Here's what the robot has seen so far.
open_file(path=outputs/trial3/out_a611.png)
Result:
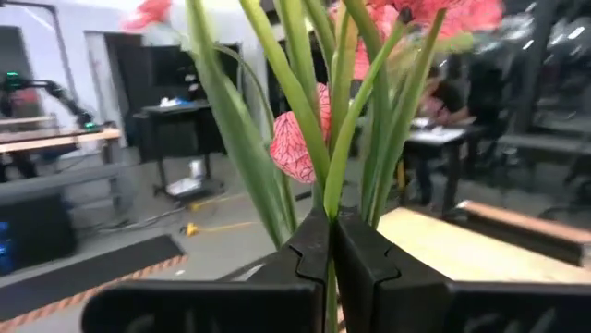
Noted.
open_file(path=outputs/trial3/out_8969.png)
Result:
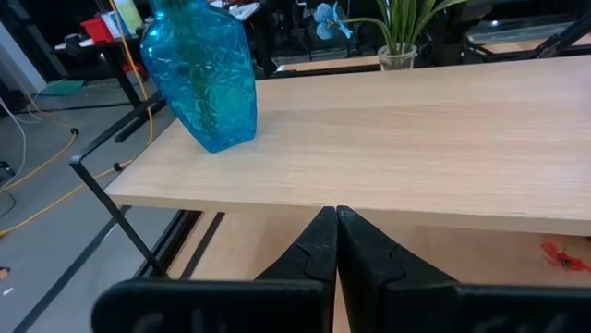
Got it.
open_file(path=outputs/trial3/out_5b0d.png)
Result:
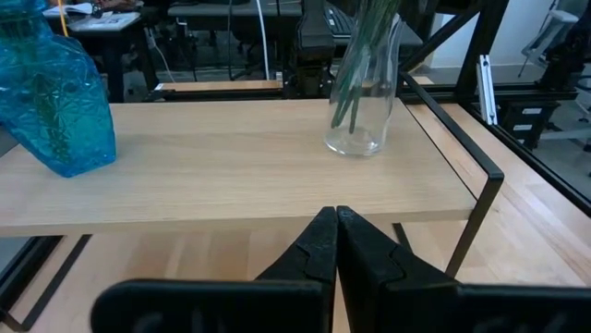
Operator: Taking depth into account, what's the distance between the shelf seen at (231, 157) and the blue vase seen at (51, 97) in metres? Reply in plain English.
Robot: I'd say 0.14 metres.
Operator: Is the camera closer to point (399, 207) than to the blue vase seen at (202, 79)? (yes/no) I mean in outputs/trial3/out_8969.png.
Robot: yes
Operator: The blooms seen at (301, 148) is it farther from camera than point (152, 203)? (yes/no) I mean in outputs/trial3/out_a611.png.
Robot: no
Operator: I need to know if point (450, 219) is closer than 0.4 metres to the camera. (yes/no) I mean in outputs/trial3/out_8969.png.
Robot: yes
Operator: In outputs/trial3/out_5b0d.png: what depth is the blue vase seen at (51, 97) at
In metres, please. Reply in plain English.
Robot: Looks like 0.21 metres.
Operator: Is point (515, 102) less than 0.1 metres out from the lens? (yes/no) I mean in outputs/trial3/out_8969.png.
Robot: no
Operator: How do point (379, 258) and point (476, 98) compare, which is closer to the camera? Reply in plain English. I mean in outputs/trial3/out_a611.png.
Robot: Point (379, 258), I think.
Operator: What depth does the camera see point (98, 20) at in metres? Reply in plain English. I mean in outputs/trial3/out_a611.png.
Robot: Estimated at 3.59 metres.
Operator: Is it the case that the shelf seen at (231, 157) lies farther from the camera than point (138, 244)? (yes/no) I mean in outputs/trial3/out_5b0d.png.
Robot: no
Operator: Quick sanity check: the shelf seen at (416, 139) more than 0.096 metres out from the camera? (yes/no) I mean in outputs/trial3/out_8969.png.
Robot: yes
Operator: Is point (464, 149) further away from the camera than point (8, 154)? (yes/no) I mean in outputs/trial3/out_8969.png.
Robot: no
